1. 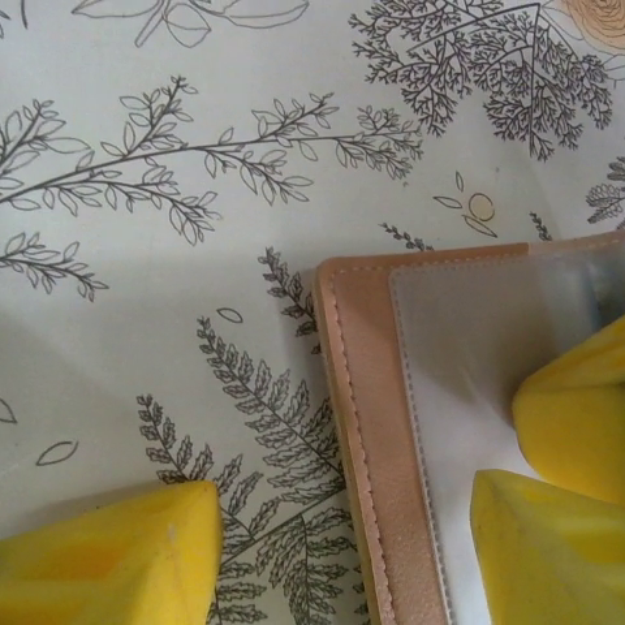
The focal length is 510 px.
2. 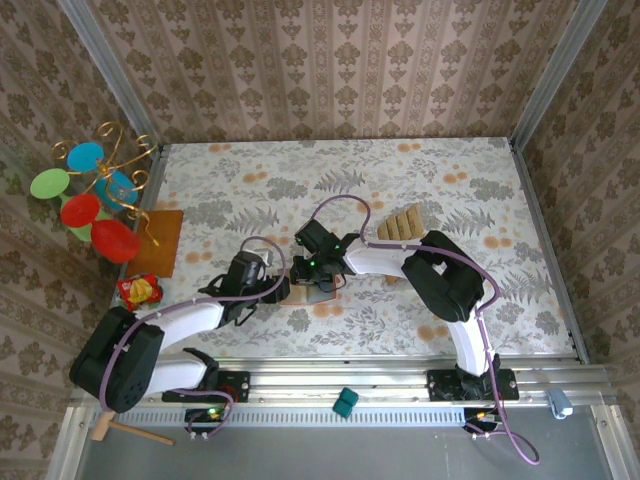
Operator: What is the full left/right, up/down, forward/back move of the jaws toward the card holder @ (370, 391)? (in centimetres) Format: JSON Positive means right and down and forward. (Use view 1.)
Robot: {"right_cm": 0.5, "down_cm": -1.2, "forward_cm": 1.8}
